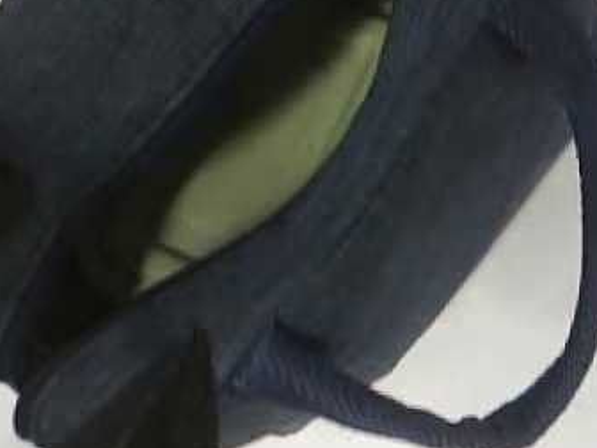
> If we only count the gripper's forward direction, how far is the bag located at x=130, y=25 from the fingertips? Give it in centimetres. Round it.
14
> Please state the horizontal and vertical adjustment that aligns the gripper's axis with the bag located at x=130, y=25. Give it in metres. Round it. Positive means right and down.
-0.07, -0.02
